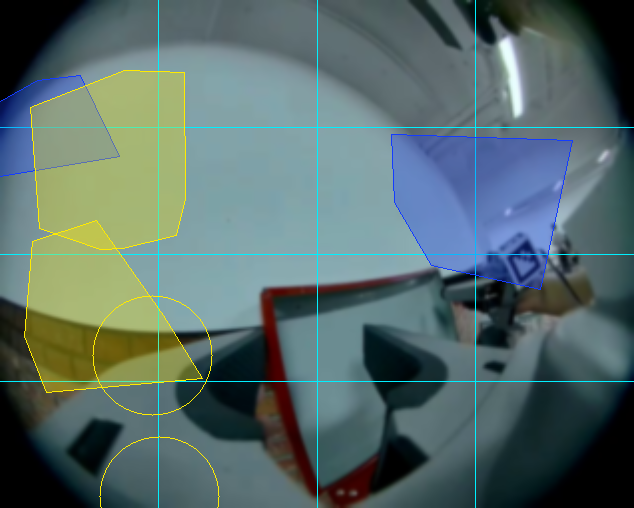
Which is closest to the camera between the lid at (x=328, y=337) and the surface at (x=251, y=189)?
The lid at (x=328, y=337).

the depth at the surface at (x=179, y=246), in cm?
11.1 centimetres.

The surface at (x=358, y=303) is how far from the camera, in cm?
14.3 centimetres.

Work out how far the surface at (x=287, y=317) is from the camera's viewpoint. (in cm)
11.6 centimetres.

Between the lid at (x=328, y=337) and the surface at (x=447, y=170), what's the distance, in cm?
342.4 centimetres.

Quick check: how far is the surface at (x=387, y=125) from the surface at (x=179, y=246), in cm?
127.5 centimetres.

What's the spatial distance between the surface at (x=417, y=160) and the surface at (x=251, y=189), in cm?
114.8 centimetres.

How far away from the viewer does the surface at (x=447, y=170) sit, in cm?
200.9 centimetres.

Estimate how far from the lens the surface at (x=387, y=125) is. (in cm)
79.1 centimetres.

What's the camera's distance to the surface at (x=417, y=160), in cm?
81.2 centimetres.

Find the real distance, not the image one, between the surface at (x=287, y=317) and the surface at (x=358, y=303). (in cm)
7.1 centimetres.

